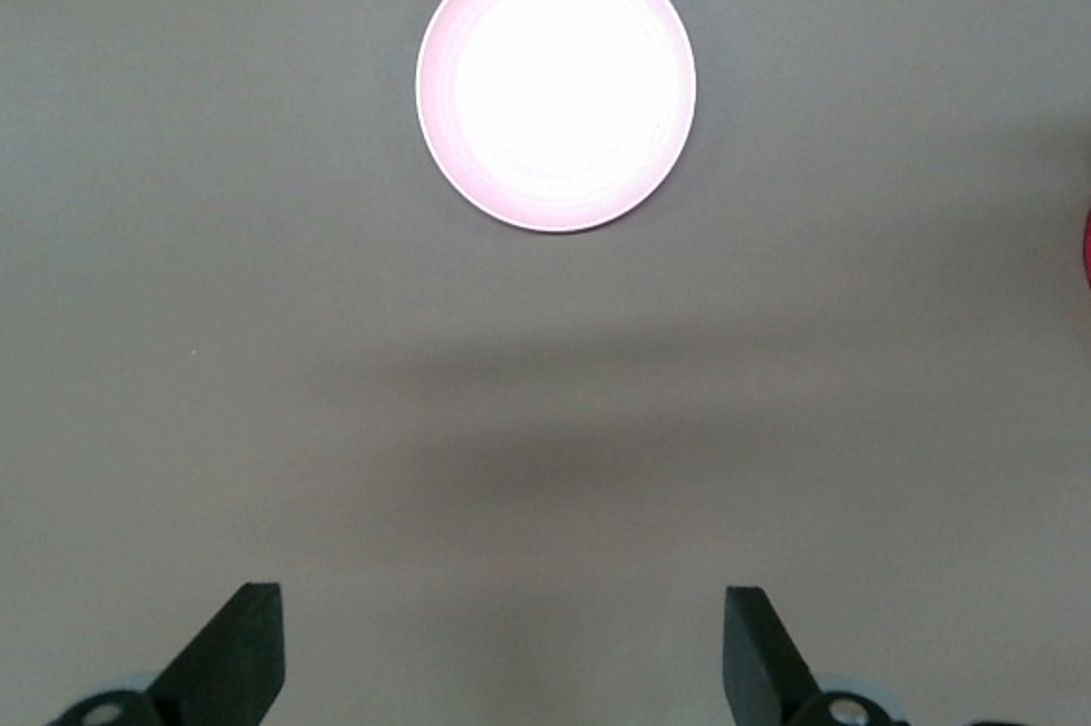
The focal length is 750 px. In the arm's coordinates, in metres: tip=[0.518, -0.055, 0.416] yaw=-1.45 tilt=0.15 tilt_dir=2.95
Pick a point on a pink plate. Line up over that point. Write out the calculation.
Pink plate: at (556, 85)
Where the gripper would land: (564, 278)
Error right in the picture: about -0.004 m
Error up in the picture: about 0.142 m
Picture right, in the arm's axes = (cos(yaw), sin(yaw)) = (cos(-1.45), sin(-1.45)) = (0.121, -0.993)
Picture up, in the arm's axes = (-sin(yaw), cos(yaw)) = (0.993, 0.121)
Move = error right * picture right + error up * picture up = -0.004 * (0.121, -0.993) + 0.142 * (0.993, 0.121) = (0.141, 0.021) m
Goal = tip + move = (0.518, -0.055) + (0.141, 0.021) = (0.659, -0.034) m
Length of the move = sqrt(0.141^2 + 0.021^2) = 0.143 m
Lined up to begin with (within 0.02 m)? 0.143 >= 0.02, so no
